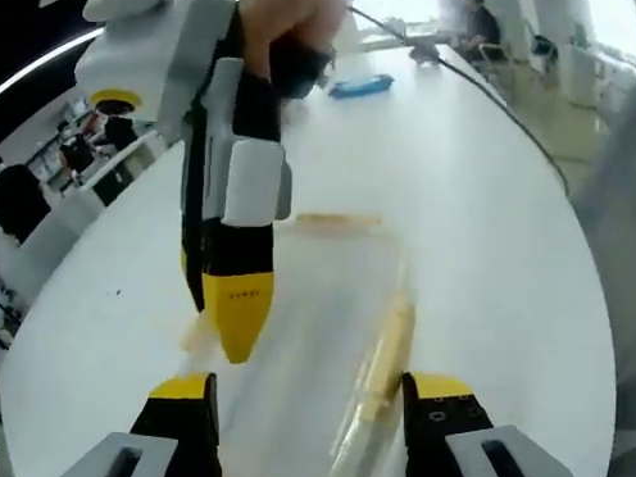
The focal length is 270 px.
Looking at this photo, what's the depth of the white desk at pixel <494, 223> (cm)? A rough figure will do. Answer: 22 centimeters
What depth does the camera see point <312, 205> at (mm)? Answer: 330 millimeters
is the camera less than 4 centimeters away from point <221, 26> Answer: no
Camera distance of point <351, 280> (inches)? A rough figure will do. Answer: 9 inches
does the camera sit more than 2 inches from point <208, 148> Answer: yes
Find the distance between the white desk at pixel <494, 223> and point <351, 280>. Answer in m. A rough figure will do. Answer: 0.15 meters
